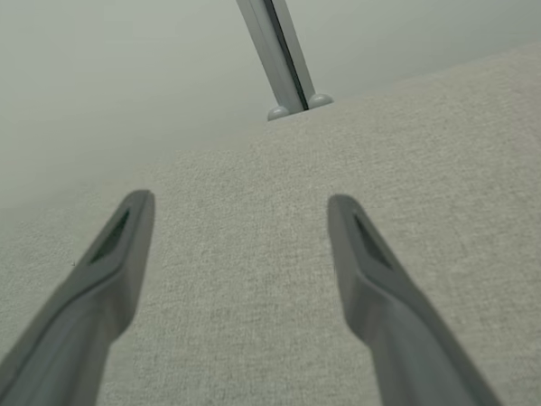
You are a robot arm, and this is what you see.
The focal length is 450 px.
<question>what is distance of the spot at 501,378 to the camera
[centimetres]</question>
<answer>17.6 cm</answer>
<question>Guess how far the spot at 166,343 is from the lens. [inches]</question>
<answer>9.6 in</answer>
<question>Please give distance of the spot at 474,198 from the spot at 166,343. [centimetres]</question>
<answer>18.7 cm</answer>
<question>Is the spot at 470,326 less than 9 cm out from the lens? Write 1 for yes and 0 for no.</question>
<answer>0</answer>
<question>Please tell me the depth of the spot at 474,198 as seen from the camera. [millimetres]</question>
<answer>249 mm</answer>
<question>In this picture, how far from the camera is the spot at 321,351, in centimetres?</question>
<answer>20.9 cm</answer>
